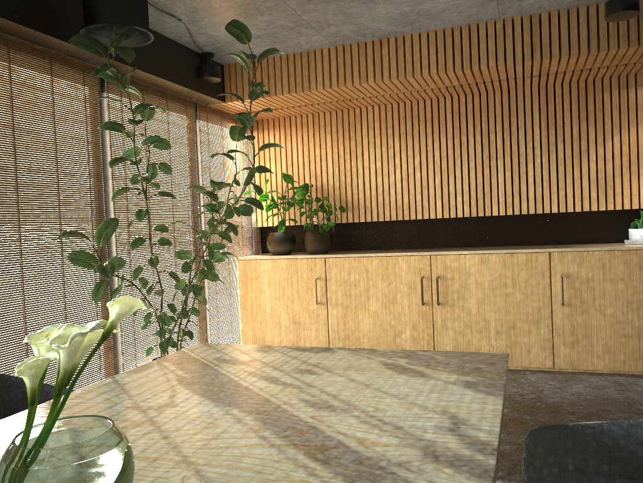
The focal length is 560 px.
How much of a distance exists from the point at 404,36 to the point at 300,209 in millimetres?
2605

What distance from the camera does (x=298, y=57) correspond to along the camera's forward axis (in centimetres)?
601

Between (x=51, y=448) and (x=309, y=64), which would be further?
(x=309, y=64)

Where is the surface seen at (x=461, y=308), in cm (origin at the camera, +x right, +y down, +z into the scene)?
(152, 73, 605)

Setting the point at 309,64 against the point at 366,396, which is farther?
the point at 309,64

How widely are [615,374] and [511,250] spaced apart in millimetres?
1570

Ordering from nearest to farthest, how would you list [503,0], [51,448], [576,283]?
[51,448] → [503,0] → [576,283]

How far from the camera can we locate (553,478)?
2.02 m

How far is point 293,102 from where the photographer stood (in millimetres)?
6465

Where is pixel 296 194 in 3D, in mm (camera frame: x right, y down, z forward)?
(-319, -587, 6991)

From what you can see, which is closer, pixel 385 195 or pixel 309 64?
pixel 309 64

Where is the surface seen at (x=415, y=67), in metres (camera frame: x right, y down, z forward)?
(0.94, -1.74, 5.59)

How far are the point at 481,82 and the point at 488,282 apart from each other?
2151 mm

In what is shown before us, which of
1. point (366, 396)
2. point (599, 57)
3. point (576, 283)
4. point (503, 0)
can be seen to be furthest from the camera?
point (576, 283)

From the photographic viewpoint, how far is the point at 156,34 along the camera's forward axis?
5199 millimetres

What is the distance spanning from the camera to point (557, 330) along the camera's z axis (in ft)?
18.8

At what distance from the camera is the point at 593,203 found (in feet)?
20.0

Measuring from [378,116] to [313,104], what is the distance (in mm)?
840

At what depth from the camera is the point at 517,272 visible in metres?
5.84

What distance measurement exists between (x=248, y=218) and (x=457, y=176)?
107 inches

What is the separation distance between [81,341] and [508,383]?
495 centimetres

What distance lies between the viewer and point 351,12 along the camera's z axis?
4.96m

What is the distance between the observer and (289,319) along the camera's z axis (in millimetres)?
6760
